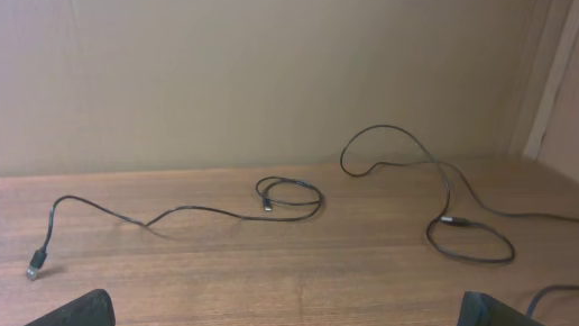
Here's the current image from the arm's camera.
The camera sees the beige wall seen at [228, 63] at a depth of 22.6 in.
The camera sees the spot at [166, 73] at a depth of 22.5 in.
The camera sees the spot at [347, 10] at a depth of 22.2 in.
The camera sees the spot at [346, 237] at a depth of 17.4 in.
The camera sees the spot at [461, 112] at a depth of 25.7 in.
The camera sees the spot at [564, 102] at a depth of 24.3 in.
